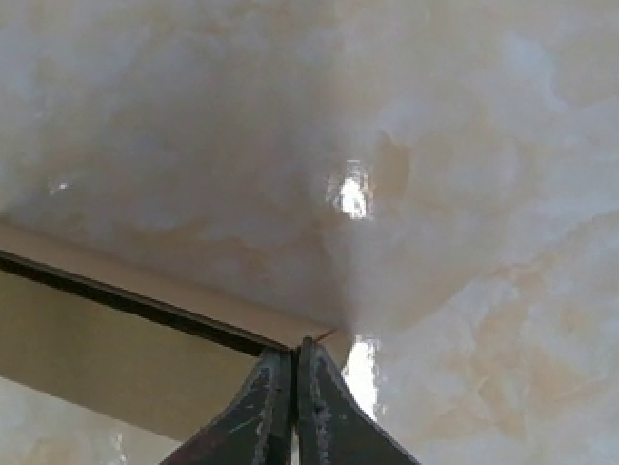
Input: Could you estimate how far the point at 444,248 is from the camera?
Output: Roughly 23.4 cm from the viewpoint.
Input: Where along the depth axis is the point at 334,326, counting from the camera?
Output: 24.4 cm, roughly.
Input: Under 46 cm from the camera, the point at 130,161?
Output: yep
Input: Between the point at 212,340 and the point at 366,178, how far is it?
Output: About 9.5 cm, straight-line.
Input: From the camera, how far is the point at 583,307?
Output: 22.8 cm from the camera.
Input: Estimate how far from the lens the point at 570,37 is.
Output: Maybe 22.1 cm.
